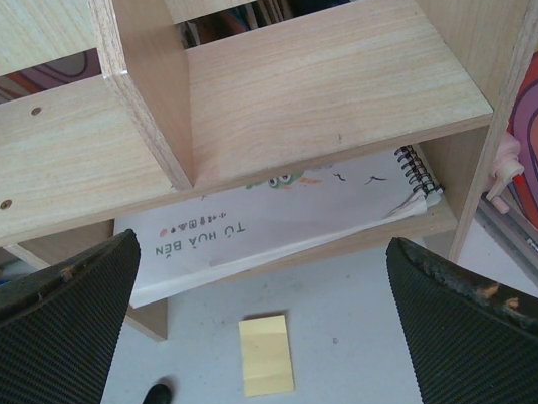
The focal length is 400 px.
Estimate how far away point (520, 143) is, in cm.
43.8
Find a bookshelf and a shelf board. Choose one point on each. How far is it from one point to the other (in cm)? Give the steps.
Bookshelf: pixel (423, 64), depth ~ 25.8 cm
Shelf board: pixel (358, 77), depth ~ 26.5 cm
Offset across the image ~ 4.1 cm
Depth offset = 26.5 - 25.8 = 0.7 cm
Straight-line distance = sqrt(offset across the image**2 + depth offset**2) = sqrt(4.1**2 + 0.7**2) = 4.2 cm
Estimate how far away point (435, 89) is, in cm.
24.3
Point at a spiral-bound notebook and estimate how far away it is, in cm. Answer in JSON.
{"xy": [202, 240], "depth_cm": 35.5}
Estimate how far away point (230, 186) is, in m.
0.24
